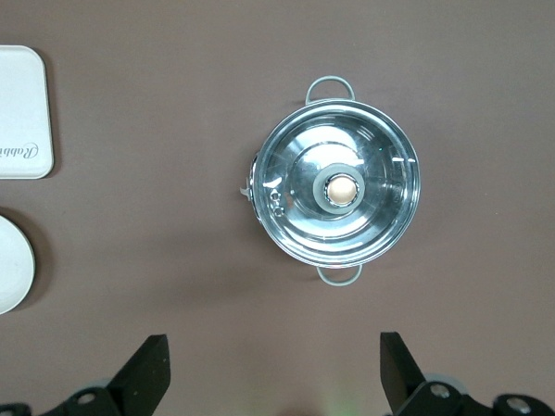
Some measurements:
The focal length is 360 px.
**Which vertical way does the arm shift, in its camera's picture, to aim straight at the steel pot at (334, 192)?**
Needs to go up.

**Quick one: depth of the steel pot at (334, 192)?**
Estimated at 46.7 centimetres.

**how much left or right till im lined up with the steel pot at (334, 192)**
6.1 centimetres right, more or less.

